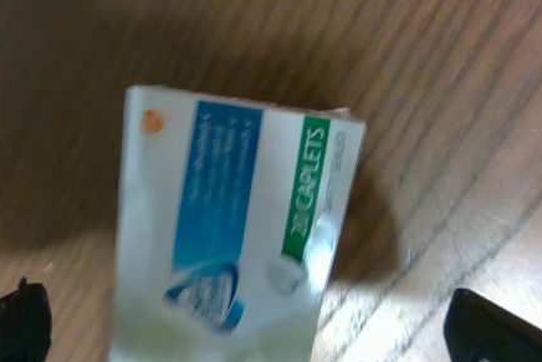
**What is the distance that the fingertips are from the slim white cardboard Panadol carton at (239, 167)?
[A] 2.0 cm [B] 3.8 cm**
B

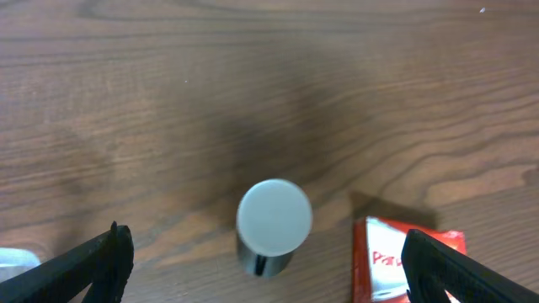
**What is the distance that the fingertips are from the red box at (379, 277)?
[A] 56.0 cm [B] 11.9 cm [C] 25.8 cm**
B

